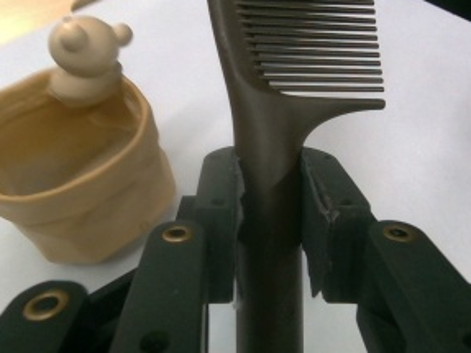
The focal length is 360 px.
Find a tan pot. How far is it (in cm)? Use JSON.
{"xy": [64, 168], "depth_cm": 19.5}
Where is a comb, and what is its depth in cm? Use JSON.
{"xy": [292, 12], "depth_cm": 8.5}
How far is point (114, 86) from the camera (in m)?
0.16
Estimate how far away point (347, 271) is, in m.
0.07
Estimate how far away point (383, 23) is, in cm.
35.1
